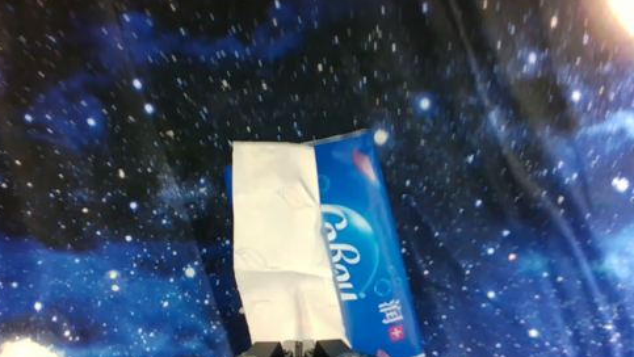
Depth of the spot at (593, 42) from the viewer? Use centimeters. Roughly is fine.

41 cm.

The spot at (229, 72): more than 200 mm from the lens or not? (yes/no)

Yes.

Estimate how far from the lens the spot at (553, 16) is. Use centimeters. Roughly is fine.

41 cm.

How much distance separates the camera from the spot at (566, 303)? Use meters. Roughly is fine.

0.40 m.

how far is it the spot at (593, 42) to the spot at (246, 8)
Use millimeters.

238 mm.

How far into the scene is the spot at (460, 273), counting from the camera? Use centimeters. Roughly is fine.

40 cm.

